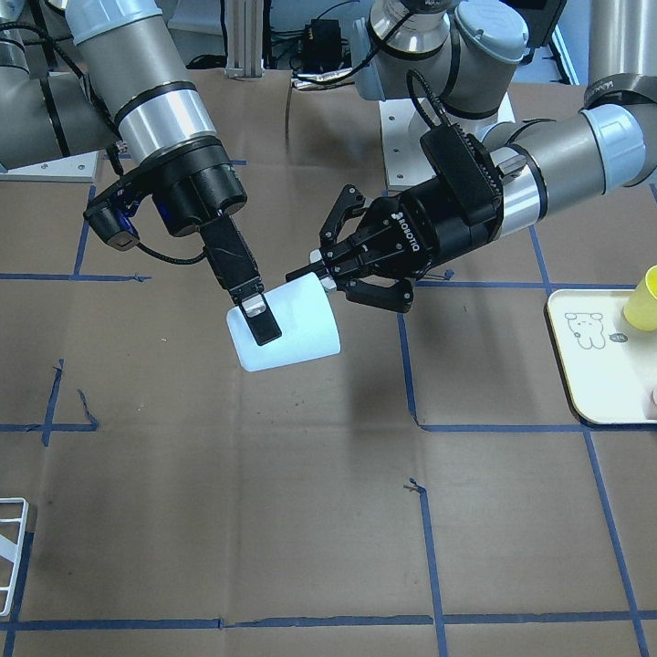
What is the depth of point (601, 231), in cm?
105.1
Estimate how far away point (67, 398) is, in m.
0.863
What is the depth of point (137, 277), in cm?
96.8
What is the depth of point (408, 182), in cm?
107.8
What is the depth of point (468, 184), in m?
0.490
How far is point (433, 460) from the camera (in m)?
0.845
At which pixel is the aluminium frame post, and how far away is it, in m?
(244, 17), 1.085 m
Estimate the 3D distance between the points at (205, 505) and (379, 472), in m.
0.228
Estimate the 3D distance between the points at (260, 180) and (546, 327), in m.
0.517
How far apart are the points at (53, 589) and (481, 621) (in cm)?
50.3
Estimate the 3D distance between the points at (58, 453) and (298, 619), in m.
0.368
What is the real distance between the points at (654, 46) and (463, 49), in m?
0.342
